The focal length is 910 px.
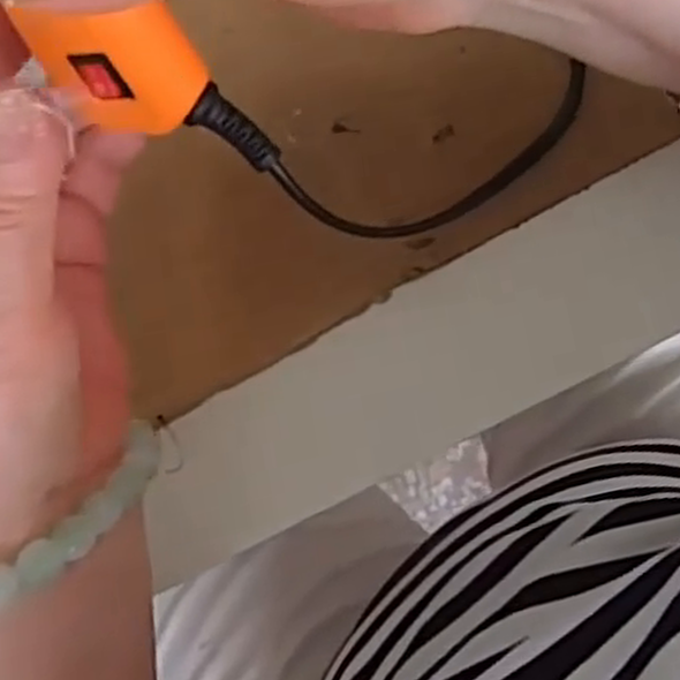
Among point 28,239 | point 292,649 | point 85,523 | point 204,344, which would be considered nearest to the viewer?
point 28,239

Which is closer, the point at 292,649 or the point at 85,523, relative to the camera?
the point at 85,523

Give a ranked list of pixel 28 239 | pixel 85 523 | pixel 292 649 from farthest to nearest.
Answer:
1. pixel 292 649
2. pixel 85 523
3. pixel 28 239

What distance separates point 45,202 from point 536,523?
0.22m

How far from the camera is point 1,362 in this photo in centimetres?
20.7

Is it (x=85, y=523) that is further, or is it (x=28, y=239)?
(x=85, y=523)

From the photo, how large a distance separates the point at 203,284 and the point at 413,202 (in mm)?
73

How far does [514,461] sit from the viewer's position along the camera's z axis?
0.54 metres

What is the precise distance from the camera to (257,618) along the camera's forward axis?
1.576 feet

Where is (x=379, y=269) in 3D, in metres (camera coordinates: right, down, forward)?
(0.014, -0.024, 0.300)

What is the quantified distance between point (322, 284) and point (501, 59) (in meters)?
0.10

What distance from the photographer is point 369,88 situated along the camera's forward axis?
300 millimetres

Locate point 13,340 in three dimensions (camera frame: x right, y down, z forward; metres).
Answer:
(-0.067, -0.002, 0.207)

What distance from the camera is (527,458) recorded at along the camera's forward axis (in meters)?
0.53

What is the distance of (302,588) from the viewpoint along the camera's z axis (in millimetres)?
486

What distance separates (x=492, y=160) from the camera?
0.29m

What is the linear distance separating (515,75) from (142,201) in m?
0.13

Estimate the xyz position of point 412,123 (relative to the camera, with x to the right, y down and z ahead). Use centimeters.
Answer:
(2.4, -7.2, 29.7)

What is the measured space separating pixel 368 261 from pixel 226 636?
0.26m

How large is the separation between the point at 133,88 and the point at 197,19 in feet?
0.31

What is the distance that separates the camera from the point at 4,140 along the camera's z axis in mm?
187

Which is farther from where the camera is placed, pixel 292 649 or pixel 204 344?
pixel 292 649

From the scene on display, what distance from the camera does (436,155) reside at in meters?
0.30
